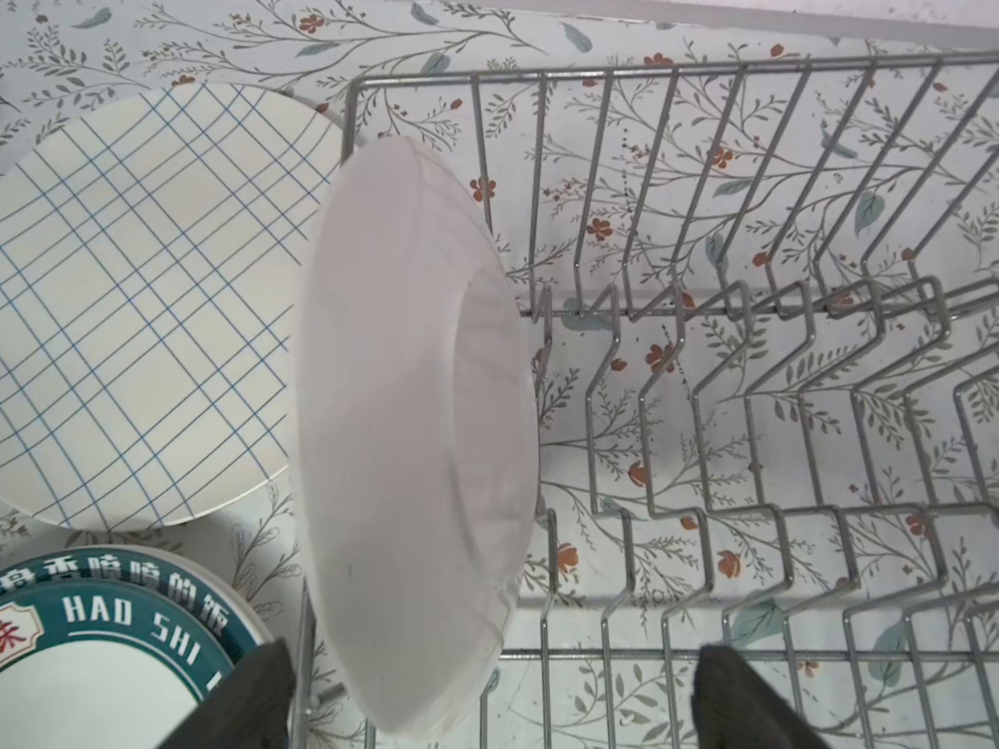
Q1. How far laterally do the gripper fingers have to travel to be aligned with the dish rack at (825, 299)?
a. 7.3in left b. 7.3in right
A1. b

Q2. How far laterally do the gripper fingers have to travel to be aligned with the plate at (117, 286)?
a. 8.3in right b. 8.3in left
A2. b

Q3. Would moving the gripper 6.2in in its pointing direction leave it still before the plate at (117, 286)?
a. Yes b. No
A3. a

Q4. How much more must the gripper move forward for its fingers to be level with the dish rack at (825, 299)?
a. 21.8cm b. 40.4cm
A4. a

